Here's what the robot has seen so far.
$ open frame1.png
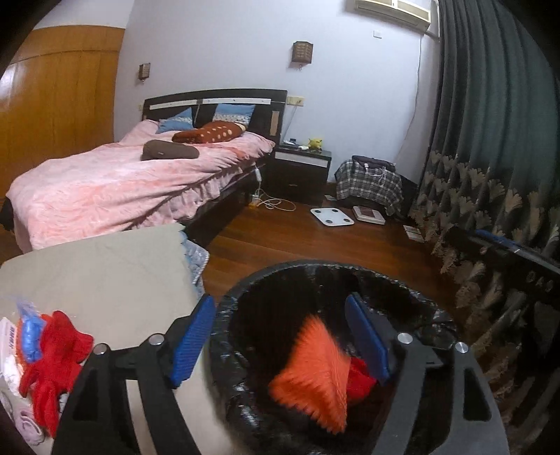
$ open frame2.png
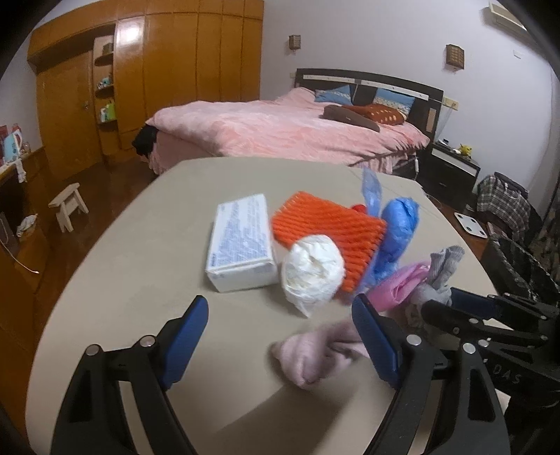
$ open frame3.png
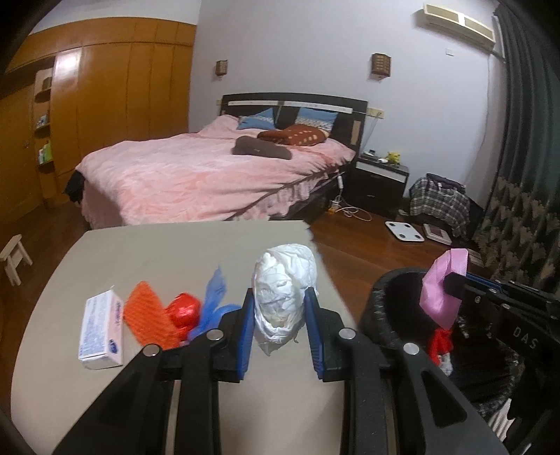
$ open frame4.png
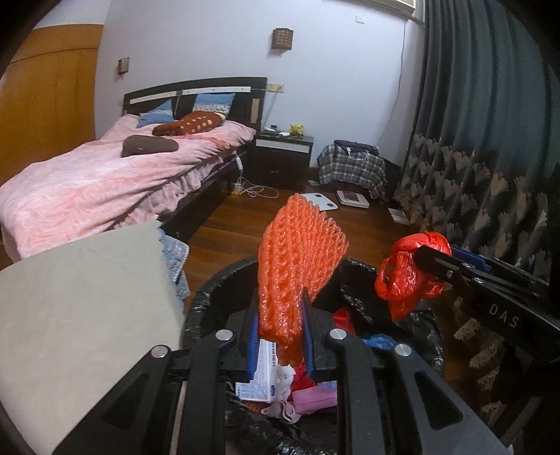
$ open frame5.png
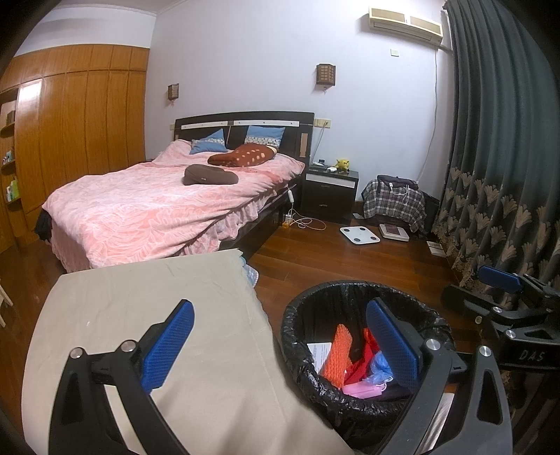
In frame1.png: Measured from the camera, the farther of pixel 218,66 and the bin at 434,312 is pixel 218,66.
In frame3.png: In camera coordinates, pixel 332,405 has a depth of 0.17 m.
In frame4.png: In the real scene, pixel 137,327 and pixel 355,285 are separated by 0.35 m, point to point.
